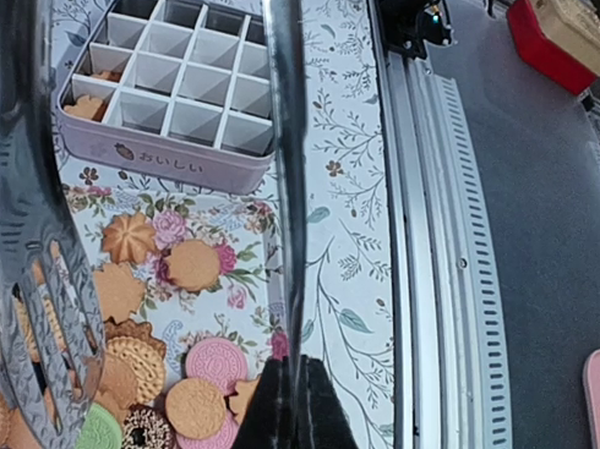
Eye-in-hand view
Q: Suppose scene points in front of the lens get negative z values. Which object's z is the minimum of the two, the green cookie located at (x=98, y=444) or the flower-shaped orange cookie located at (x=129, y=237)?
A: the flower-shaped orange cookie
Q: If y grows downward from the top of the photo, does the green cookie located at (x=98, y=444) have a smaller y than the flower-shaped orange cookie located at (x=129, y=237)?
A: no
Q: Hooking the green cookie located at (x=98, y=444) and towing it rightward across the picture would take it which way, away from the centre or toward the centre?
A: toward the centre
Q: Which way, left or right, would I slide the gripper in a photo edit to move it toward the green cookie located at (x=98, y=444)?
A: left
